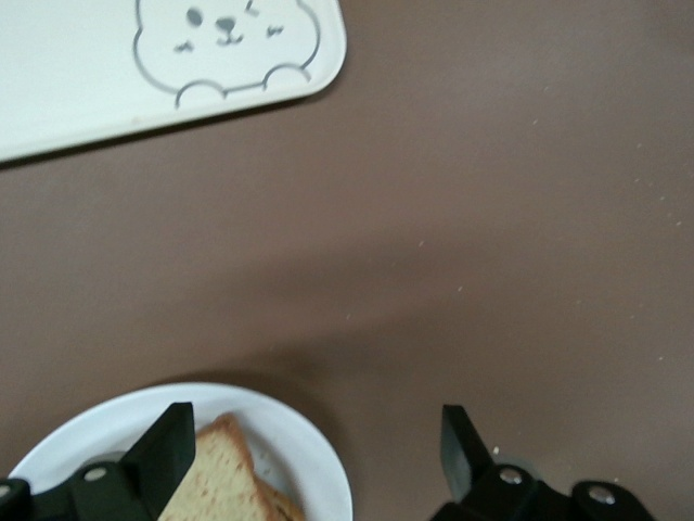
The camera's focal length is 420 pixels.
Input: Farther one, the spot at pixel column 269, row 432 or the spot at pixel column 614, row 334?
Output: the spot at pixel column 614, row 334
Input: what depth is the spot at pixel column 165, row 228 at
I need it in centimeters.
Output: 27.1 cm
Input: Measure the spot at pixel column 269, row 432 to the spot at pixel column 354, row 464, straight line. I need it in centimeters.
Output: 9.0 cm
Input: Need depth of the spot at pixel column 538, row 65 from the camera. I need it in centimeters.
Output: 32.6 cm
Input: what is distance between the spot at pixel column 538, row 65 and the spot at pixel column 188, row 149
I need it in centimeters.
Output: 27.1 cm
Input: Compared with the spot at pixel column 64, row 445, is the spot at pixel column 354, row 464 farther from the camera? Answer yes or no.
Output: yes
